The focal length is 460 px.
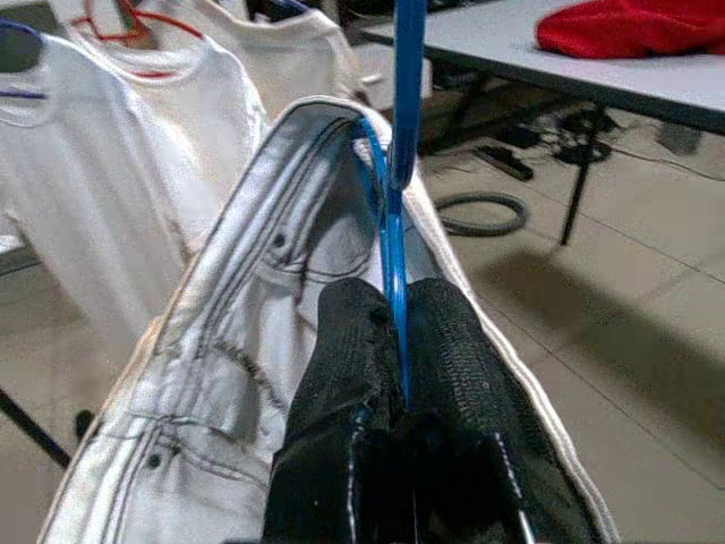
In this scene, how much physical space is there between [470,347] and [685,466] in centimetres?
102.9

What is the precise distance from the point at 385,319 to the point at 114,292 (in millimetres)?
785

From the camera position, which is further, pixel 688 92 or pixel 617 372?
pixel 617 372

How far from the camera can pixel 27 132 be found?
1.909ft

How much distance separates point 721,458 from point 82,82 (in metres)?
1.17

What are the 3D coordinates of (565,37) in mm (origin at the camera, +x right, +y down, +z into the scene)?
(245, -274, 545)

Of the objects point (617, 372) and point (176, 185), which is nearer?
point (176, 185)

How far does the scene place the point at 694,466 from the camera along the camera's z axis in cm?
83.7

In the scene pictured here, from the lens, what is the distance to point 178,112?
577 mm

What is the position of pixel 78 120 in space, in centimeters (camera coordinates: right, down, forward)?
(-33.6, -17.3, 54.1)

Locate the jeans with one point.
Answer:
[244,362]

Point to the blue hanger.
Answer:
[397, 228]

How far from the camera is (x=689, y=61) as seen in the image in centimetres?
48.4

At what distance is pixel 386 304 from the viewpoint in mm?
85

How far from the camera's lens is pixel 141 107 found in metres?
0.56

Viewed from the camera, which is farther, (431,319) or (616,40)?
(616,40)

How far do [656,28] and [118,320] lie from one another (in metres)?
0.87

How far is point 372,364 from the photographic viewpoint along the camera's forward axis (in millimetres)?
67

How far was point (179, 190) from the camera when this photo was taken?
0.60m
